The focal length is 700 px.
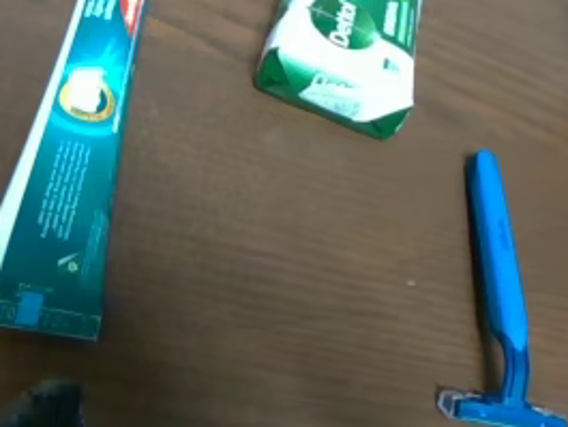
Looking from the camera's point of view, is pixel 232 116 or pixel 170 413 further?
pixel 232 116

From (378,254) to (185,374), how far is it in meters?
0.08

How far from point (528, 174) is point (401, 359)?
0.12 metres

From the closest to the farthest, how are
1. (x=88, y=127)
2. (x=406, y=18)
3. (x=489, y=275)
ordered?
(x=88, y=127) < (x=489, y=275) < (x=406, y=18)

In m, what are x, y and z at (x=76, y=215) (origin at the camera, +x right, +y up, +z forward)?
(-0.055, 0.000, 0.204)

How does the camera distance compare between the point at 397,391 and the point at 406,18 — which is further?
the point at 406,18

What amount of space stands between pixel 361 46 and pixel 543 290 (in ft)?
0.39

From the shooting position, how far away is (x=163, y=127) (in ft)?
0.80

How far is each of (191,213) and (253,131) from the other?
4.4cm

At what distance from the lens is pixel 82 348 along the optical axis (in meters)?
0.20

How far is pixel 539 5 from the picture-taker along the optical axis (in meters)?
0.38

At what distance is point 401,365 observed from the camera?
0.735 ft

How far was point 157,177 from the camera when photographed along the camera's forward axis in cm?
23.3

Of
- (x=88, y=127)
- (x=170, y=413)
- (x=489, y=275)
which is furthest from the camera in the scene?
(x=489, y=275)

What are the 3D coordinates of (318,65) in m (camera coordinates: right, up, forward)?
(0.013, 0.053, 0.250)

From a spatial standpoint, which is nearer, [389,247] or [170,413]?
[170,413]

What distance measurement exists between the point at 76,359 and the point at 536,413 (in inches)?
5.40

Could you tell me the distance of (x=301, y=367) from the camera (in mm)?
213

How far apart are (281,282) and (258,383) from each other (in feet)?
0.11

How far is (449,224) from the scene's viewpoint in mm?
263

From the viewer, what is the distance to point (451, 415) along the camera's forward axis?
22.0 centimetres

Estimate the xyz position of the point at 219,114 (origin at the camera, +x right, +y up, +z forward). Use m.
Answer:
(-0.022, 0.036, 0.255)

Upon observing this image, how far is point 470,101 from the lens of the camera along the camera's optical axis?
0.31 m
